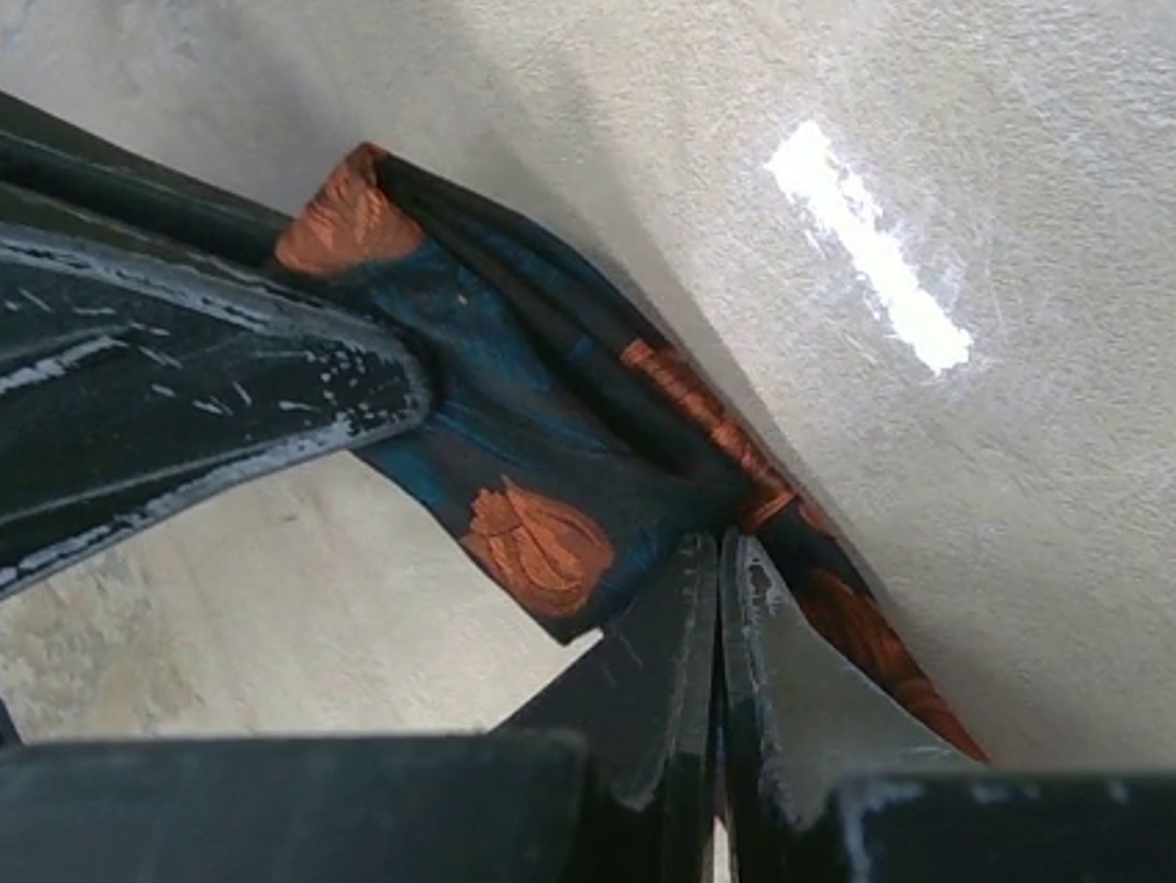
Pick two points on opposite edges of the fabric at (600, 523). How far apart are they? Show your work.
Physical size ≈ 3.8 cm
Edges: (523, 607), (718, 399)
Apparent size = √((718 − 523)² + (607 − 399)²) = 285 px
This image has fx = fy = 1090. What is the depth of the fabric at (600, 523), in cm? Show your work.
Depth = focal length × physical size ÷ apparent size = 1090 × 3.8 ÷ 285 = 14.5 cm
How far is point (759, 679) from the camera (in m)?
0.10
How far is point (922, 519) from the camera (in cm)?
14.3
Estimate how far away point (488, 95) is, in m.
0.17
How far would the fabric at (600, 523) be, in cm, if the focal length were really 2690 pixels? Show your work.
Depth = focal length × physical size ÷ apparent size = 2690 × 3.8 ÷ 285 = 35.9 cm
